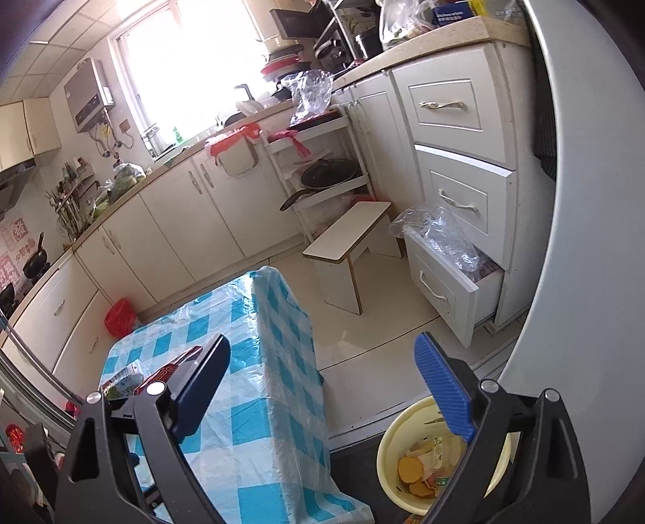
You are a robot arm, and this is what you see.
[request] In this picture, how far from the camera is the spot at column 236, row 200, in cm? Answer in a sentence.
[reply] Its depth is about 118 cm.
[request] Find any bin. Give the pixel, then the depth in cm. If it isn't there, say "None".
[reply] column 403, row 452, 41 cm
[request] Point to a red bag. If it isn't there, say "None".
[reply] column 119, row 319
